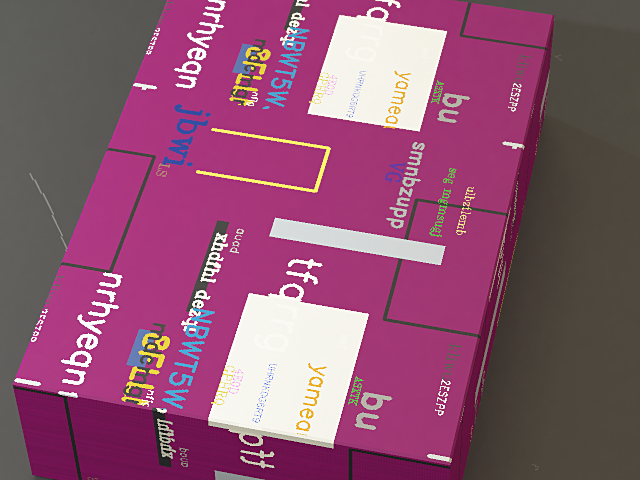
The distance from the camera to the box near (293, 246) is 78 cm.
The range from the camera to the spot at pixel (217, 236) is 78 cm.
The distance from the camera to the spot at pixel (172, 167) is 81 cm.
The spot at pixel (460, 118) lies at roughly 82 cm from the camera.
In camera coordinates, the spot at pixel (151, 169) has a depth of 81 cm.
